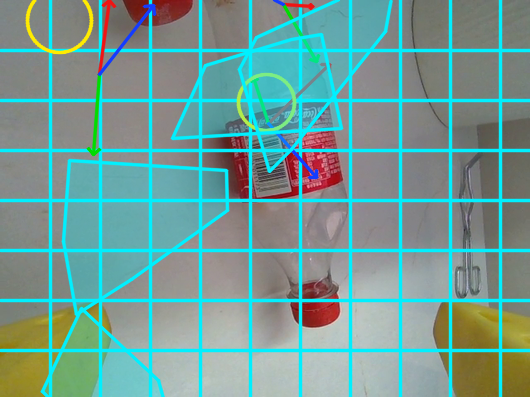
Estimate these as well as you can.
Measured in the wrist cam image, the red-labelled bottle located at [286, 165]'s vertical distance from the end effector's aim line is 0.6 in up.
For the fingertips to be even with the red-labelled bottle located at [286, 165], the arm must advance 3.5 in.
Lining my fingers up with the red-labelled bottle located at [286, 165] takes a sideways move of 0.3 in to the right.
